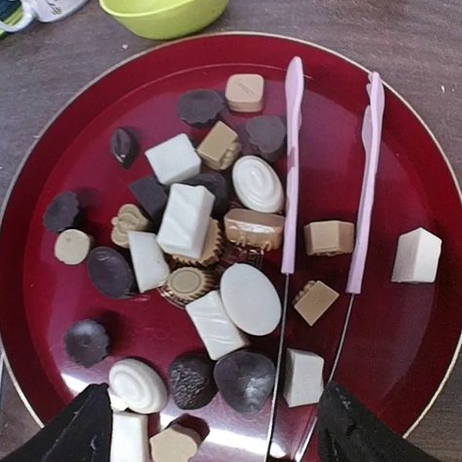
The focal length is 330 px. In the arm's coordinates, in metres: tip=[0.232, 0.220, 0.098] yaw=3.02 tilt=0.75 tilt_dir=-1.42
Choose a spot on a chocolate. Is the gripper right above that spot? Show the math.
Chocolate: pixel (112, 276)
Where the gripper would land: (245, 373)
Gap right in the image ≈ -0.076 m
Gap up in the image ≈ 0.053 m
Image right, in the arm's axes = (cos(yaw), sin(yaw)) = (cos(3.02), sin(3.02)) = (-0.993, 0.121)
Image up, in the arm's axes = (-sin(yaw), cos(yaw)) = (-0.121, -0.993)
Move = gap right × image right + gap up × image up = -0.076 × (-0.993, 0.121) + 0.053 × (-0.121, -0.993) = (0.069, -0.062) m
Target = tip + move = (0.232, 0.220) + (0.069, -0.062) = (0.301, 0.158) m
Distance to move = √(0.069² + (-0.062)²) = 0.093 m
Lined up (within 0.02 m)? 0.093 ≥ 0.02, so no
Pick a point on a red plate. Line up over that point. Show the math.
Red plate: pixel (405, 332)
Where the gripper would land: (245, 373)
Gap right in the image ≈ 0.088 m
Gap up in the image ≈ 0.013 m
Image right, in the arm's axes = (cos(yaw), sin(yaw)) = (cos(3.02), sin(3.02)) = (-0.993, 0.121)
Image up, in the arm's axes = (-sin(yaw), cos(yaw)) = (-0.121, -0.993)
Move = gap right × image right + gap up × image up = 0.088 × (-0.993, 0.121) + 0.013 × (-0.121, -0.993) = (-0.089, -0.002) m
Target = tip + move = (0.232, 0.220) + (-0.089, -0.002) = (0.143, 0.218) m
Distance to move = √((-0.089)² + (-0.002)²) = 0.089 m
Already lined up (within 0.02 m)? 0.089 ≥ 0.02, so no
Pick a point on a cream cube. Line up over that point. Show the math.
Cream cube: pixel (419, 251)
Where the gripper would land: (245, 373)
Gap right in the image ≈ 0.091 m
Gap up in the image ≈ 0.053 m
Image right, in the arm's axes = (cos(yaw), sin(yaw)) = (cos(3.02), sin(3.02)) = (-0.993, 0.121)
Image up, in the arm's axes = (-sin(yaw), cos(yaw)) = (-0.121, -0.993)
Move = gap right × image right + gap up × image up = 0.091 × (-0.993, 0.121) + 0.053 × (-0.121, -0.993) = (-0.097, -0.042) m
Target = tip + move = (0.232, 0.220) + (-0.097, -0.042) = (0.135, 0.178) m
Distance to move = √((-0.097)² + (-0.042)²) = 0.106 m
Already lined up (within 0.02 m)? 0.106 ≥ 0.02, so no
